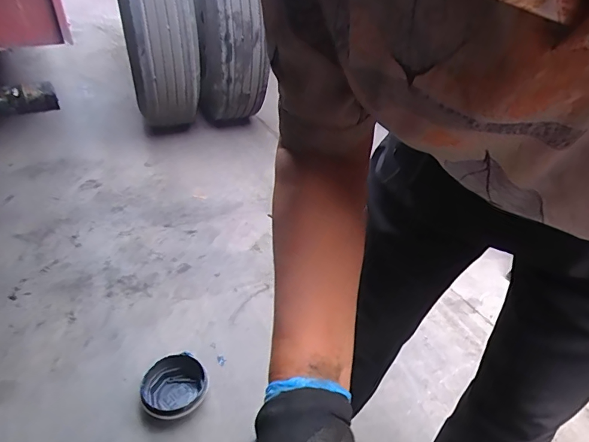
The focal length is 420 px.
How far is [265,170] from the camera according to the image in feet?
6.698

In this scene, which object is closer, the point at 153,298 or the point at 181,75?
the point at 153,298

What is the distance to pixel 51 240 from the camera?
1558 mm

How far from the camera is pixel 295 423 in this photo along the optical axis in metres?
0.252

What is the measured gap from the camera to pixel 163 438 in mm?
1023

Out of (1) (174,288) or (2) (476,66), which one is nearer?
(2) (476,66)

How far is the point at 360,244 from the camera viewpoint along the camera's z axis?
0.354 m

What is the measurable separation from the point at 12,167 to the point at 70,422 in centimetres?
122.7

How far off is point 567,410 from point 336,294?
44.9 cm

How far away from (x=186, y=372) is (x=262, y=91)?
4.595 feet

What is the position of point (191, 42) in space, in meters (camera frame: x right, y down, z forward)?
(-0.440, -0.758, 1.773)

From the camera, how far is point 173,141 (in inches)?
85.22

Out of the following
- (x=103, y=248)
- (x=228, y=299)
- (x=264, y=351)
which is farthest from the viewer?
(x=103, y=248)

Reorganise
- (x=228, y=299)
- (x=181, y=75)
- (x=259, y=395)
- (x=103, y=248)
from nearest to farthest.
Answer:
(x=259, y=395) → (x=228, y=299) → (x=103, y=248) → (x=181, y=75)

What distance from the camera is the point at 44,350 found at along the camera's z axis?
3.887ft

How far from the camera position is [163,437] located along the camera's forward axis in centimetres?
102.4

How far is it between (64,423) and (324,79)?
1110 mm

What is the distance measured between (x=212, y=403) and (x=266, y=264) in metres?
0.554

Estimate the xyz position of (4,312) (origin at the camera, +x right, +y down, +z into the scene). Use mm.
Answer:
(-898, 283, 1289)

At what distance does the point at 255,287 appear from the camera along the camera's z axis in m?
1.423

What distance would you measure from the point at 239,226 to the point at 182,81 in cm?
70.6

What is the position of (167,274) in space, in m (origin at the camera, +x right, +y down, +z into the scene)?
(-0.438, 0.186, 1.442)

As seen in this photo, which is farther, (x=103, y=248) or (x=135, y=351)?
(x=103, y=248)
